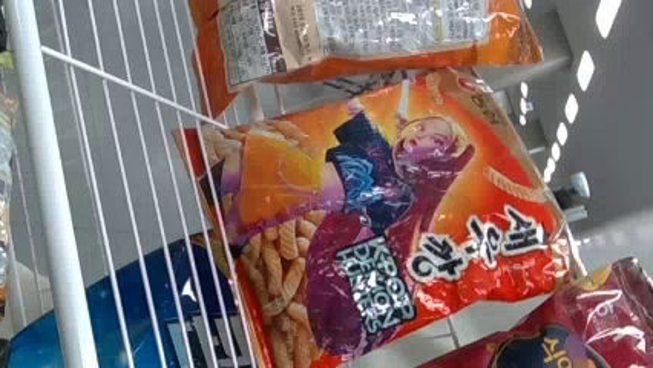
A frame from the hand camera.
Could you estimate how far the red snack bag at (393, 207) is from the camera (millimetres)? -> 357
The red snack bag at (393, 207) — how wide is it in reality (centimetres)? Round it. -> 20
